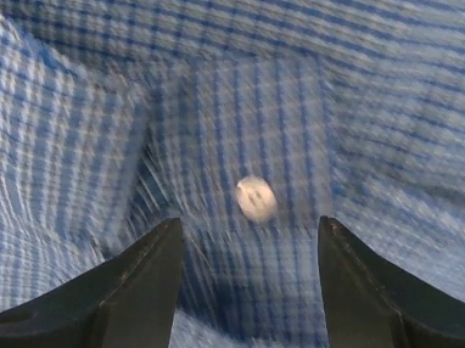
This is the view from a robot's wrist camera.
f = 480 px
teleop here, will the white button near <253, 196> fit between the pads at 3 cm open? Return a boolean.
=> True
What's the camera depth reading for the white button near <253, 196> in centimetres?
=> The estimated depth of the white button near <253, 196> from the camera is 19.2 cm.
